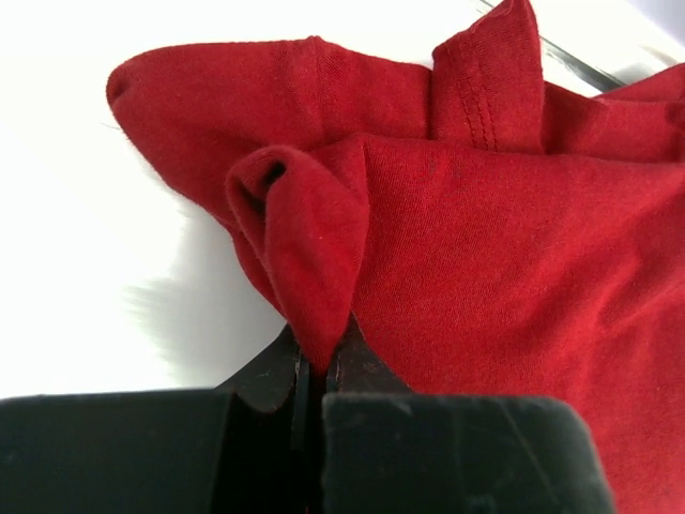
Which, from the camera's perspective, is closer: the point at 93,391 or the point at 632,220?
the point at 93,391

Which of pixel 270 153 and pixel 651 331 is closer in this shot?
pixel 270 153

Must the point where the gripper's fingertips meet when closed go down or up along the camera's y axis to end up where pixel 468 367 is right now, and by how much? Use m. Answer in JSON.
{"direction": "down", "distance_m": 0.024}

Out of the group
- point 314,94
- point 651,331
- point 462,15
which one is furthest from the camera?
point 651,331

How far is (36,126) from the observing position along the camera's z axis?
130mm

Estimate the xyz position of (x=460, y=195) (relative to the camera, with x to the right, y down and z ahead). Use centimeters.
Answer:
(4.3, -2.5, 15.5)

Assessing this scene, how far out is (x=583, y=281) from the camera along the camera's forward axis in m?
0.175

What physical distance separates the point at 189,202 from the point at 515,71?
0.430 feet

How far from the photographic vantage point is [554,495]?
0.029 metres

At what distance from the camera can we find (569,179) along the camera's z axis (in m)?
0.167

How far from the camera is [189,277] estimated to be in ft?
0.492

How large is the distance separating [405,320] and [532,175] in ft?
0.252

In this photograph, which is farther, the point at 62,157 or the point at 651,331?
the point at 651,331

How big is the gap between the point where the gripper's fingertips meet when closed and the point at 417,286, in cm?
3.3

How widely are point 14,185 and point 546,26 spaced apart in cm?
21.3

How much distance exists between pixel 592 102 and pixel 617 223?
53mm

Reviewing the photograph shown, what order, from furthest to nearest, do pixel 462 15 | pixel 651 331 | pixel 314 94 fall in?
pixel 651 331
pixel 462 15
pixel 314 94

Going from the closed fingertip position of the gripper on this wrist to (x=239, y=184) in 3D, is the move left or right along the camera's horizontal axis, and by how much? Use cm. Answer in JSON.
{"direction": "left", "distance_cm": 2.5}

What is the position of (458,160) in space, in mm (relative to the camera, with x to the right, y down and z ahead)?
(42, -38, 156)

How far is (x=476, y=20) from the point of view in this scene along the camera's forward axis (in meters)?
0.161

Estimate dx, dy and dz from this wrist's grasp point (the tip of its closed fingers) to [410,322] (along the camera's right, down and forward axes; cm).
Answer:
(2.9, 0.5, 0.2)

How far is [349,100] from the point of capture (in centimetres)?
15.1

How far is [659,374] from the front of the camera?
0.192 meters

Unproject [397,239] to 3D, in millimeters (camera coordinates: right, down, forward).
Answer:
(19, -8, 150)

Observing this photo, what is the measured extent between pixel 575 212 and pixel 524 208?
2.4 centimetres

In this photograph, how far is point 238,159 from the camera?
140mm
